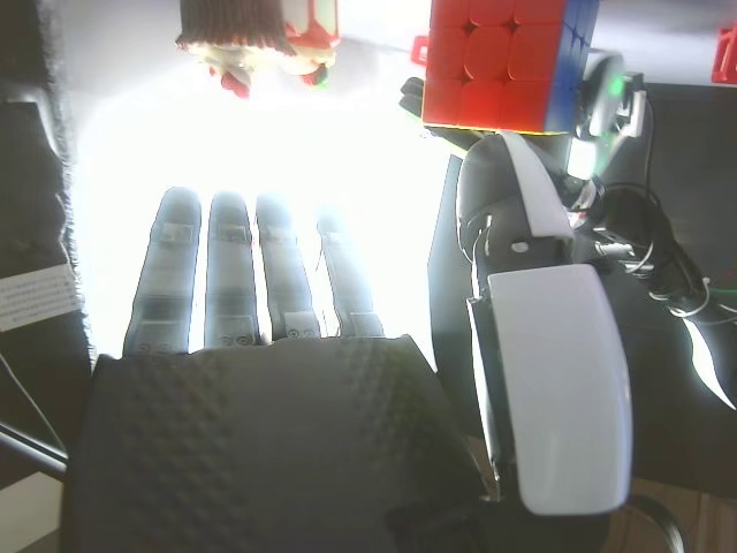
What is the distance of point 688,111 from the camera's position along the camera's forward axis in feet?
2.14

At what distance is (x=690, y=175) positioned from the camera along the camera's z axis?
0.69m

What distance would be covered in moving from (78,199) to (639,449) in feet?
4.27

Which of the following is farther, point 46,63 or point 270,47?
point 46,63

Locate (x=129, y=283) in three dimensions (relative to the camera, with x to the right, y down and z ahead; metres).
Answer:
(-0.243, -0.013, 0.362)

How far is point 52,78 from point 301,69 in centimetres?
20.5

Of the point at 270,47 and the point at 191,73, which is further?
the point at 191,73

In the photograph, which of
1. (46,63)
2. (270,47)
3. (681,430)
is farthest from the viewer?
(681,430)

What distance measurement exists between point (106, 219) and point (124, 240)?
0.03m

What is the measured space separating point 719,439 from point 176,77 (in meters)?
1.32

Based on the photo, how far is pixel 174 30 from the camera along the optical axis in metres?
0.33

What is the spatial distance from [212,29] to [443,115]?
15.6 centimetres

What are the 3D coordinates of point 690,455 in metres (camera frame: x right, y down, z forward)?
(0.838, 0.416, 0.913)

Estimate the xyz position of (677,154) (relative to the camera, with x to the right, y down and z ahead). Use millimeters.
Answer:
(602, -279, 688)

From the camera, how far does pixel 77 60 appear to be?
28.8 centimetres

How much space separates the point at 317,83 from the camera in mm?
309

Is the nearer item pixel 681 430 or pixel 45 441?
pixel 45 441

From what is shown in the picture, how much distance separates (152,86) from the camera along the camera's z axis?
33.2 centimetres

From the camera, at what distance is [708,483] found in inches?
35.92

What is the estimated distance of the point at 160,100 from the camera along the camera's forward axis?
340mm

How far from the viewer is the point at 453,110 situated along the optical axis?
0.26 metres

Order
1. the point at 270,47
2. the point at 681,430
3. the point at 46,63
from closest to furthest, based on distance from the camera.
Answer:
the point at 270,47 → the point at 46,63 → the point at 681,430

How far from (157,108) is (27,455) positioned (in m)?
0.37
